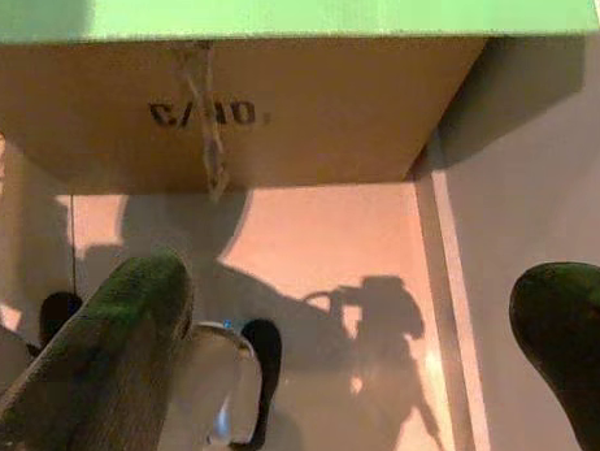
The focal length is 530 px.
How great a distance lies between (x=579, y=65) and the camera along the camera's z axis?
14.81 inches

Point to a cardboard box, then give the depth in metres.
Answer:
(292, 100), 0.518 metres

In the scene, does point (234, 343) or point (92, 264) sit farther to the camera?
point (92, 264)

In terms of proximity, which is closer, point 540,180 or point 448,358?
point 540,180

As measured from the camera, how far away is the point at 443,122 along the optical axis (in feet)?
2.195

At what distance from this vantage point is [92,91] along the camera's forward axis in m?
0.484

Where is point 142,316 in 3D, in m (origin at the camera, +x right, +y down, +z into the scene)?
(-0.023, 0.013, 0.076)

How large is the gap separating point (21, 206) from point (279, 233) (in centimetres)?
36.5

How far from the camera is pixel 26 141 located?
22.85 inches

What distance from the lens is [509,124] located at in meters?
0.488

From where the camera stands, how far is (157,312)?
81mm

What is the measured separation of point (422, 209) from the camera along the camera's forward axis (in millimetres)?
735

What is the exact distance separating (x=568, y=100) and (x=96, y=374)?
16.31 inches

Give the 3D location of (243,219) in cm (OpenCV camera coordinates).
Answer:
(-8.0, -0.8, 75.3)

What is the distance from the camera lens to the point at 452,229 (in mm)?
655

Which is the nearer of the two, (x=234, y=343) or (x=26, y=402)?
(x=26, y=402)

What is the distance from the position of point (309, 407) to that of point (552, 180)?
1.419 ft
